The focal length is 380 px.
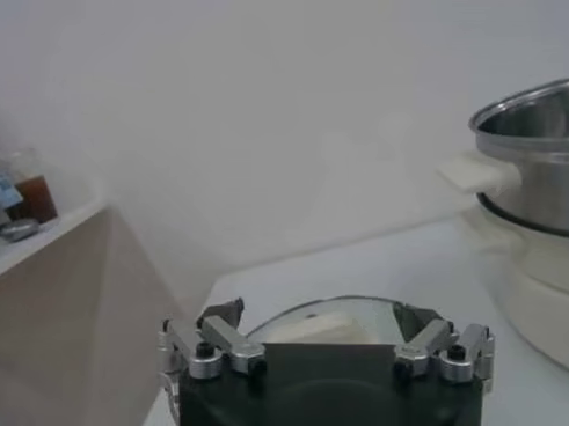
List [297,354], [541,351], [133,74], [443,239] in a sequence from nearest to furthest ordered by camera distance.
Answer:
[297,354] < [541,351] < [443,239] < [133,74]

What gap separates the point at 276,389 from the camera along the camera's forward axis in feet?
0.447

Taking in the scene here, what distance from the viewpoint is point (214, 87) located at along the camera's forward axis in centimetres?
66.4

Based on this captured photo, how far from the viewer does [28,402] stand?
0.978 m

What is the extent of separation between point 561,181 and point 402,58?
0.425m

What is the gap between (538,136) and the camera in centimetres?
41.6

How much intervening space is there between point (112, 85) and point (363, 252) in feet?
1.739

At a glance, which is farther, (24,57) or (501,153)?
(24,57)

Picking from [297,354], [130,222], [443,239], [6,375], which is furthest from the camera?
[6,375]

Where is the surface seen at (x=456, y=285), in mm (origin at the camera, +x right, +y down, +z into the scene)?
(229, 97, 495)

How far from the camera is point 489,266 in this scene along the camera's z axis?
50.7cm

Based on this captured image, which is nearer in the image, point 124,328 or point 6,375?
point 124,328

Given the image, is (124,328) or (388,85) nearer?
(388,85)

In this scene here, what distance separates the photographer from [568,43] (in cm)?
56.6

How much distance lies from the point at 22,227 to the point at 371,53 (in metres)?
0.613

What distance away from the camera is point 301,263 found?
2.255 ft

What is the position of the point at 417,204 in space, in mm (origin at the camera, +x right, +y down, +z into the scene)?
(242, -16, 680)

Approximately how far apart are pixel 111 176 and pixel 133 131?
103mm

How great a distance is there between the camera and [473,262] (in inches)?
20.76

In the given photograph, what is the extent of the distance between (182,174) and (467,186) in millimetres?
545

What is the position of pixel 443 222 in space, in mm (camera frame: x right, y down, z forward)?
(280, 17, 656)

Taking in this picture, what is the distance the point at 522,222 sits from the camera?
29.4 cm

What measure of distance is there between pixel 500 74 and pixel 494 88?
2.2 cm
